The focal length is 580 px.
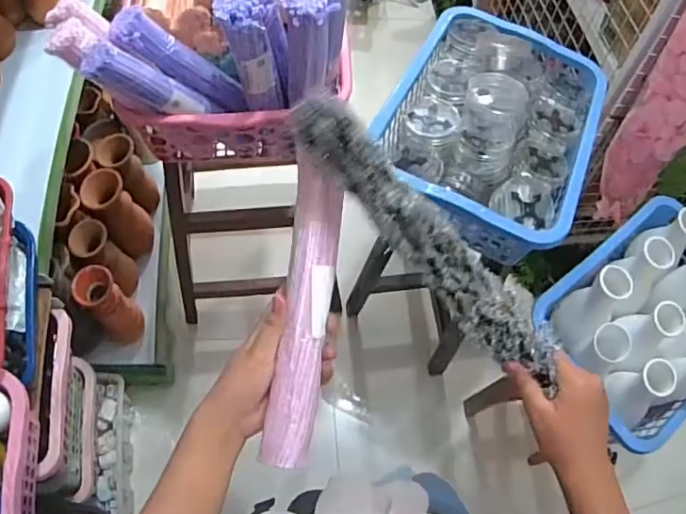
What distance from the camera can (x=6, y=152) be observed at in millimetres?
934

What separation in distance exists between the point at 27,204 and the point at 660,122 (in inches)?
44.06

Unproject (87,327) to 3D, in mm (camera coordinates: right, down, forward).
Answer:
(-599, 181, 1264)

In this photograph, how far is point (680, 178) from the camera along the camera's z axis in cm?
123.5

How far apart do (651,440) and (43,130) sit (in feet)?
3.857

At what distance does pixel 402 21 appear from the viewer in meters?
2.104

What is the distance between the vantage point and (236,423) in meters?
0.461

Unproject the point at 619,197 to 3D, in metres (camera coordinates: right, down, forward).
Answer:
(0.553, -0.107, 1.059)

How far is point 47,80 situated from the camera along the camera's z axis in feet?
3.272

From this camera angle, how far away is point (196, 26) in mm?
686

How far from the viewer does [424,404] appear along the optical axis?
1.432 m

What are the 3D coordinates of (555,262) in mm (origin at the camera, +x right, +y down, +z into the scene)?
(626, 27, 1628)

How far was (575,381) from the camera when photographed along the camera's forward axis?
46.9 centimetres

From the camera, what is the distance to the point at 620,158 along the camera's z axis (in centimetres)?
100.4
